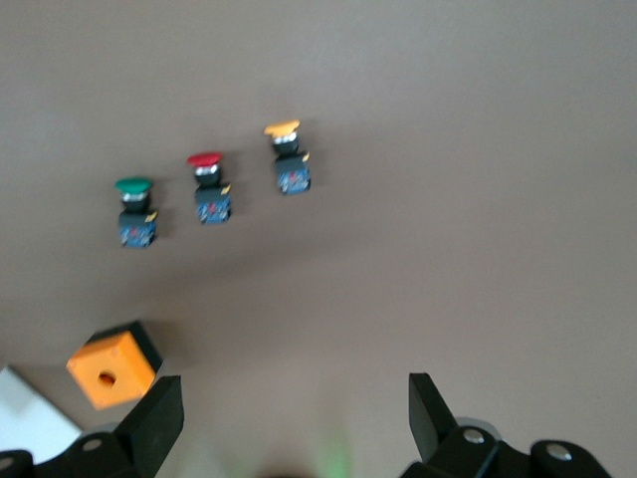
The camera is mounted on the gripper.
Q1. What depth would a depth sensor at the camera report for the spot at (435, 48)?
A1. approximately 0.415m

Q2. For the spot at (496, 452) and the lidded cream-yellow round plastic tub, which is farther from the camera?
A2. not in view

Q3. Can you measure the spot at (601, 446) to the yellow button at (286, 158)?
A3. approximately 0.700m

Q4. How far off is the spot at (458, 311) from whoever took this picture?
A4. approximately 0.536m

